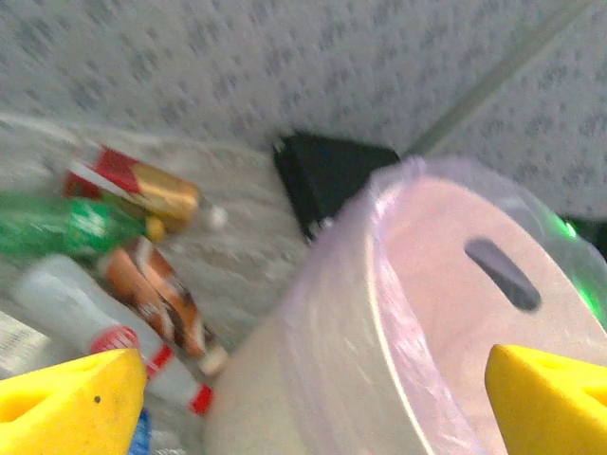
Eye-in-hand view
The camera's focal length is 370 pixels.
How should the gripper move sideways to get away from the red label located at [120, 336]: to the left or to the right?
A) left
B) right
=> B) right
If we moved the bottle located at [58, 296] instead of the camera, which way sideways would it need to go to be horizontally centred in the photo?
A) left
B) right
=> B) right
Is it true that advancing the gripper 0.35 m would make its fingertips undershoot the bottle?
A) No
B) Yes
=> A) No
